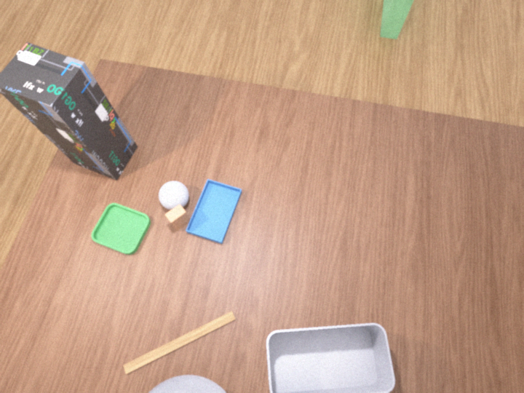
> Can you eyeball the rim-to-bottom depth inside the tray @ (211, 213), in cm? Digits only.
1.4
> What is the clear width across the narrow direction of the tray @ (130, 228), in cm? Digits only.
7.5
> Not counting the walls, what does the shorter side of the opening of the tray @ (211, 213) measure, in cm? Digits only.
6.9
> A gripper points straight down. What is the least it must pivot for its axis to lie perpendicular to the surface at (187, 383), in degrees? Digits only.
47
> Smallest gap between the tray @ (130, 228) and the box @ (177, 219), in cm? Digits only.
4.0
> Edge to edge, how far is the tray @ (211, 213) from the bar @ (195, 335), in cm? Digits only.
12.5
